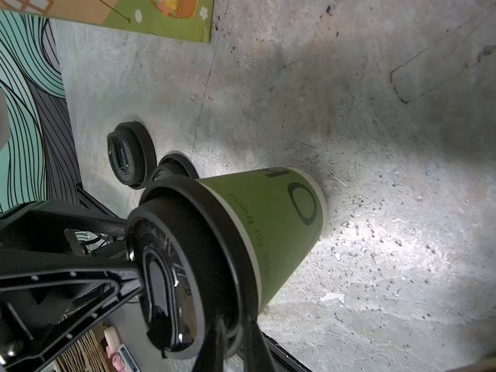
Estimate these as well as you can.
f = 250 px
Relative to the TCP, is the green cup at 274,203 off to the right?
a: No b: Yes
b
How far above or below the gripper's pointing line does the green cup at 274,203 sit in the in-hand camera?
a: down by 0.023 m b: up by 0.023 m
b
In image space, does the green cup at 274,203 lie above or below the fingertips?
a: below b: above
b
